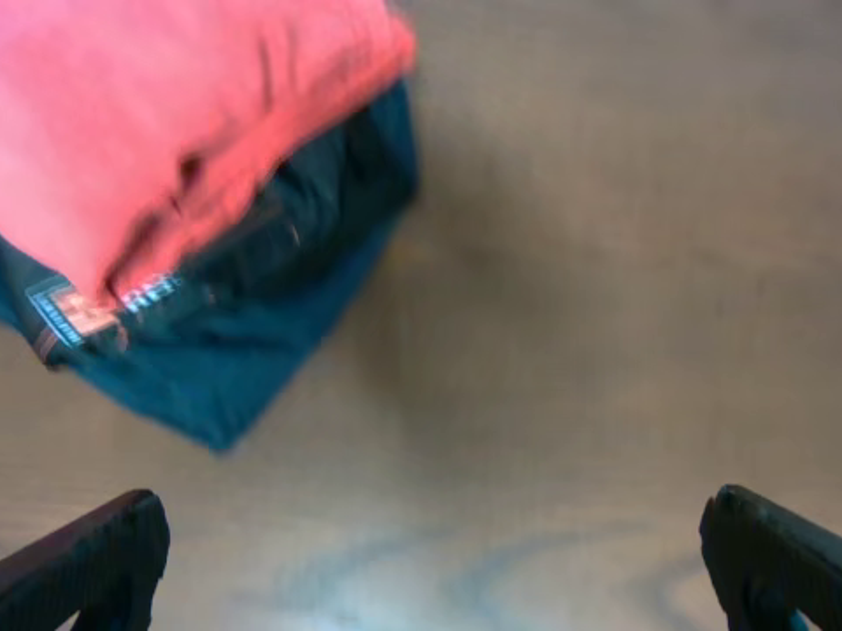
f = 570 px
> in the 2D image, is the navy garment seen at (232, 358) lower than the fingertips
No.
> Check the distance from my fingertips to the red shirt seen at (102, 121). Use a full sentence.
The red shirt seen at (102, 121) is located 0.239 metres from the end effector's fingertips.
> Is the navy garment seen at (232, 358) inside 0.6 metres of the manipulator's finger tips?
Yes.
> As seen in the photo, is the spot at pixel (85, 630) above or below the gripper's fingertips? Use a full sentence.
The spot at pixel (85, 630) appears below the gripper's fingertips in the photo.
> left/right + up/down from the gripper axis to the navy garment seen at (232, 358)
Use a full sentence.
The gripper should go 0.115 metres to the left and 0.090 metres down.
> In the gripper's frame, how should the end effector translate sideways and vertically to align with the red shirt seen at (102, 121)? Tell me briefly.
It's 0.145 metres to the left and 0.040 metres up.
